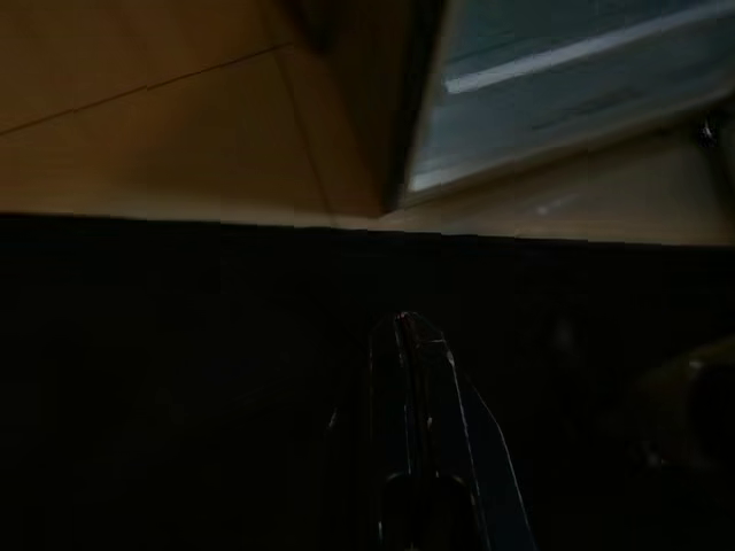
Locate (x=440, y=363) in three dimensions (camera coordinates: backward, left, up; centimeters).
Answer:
(-8.2, -1.2, -1.6)

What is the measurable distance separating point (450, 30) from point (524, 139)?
14.69 inches

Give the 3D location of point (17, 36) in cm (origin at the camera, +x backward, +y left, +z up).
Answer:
(-79.7, 61.2, 41.0)

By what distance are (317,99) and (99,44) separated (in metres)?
0.396

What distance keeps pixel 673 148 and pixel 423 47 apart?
663 millimetres

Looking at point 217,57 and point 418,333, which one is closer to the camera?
point 418,333

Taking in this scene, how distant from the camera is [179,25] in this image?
2.644ft

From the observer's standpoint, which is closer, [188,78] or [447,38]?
[447,38]

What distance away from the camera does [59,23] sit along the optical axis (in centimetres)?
80.1

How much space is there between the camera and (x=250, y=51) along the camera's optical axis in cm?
80.0

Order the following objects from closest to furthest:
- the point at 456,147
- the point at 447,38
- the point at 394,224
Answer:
the point at 447,38
the point at 456,147
the point at 394,224

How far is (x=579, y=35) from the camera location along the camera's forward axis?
0.428 m

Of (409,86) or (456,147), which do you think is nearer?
(409,86)

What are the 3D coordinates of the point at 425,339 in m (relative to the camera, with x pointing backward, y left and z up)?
(-0.088, -0.010, -0.012)

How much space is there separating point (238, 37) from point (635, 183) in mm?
721

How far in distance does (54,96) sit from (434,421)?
96.0cm

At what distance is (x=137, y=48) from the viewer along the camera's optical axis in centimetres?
79.9

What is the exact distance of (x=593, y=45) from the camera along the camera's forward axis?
1.393ft

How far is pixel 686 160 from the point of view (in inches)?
30.20

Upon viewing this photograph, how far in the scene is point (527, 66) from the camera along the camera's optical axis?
41.9cm

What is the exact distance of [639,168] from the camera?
77.6 centimetres

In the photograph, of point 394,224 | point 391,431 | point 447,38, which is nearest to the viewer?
point 391,431

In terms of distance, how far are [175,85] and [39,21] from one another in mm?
268
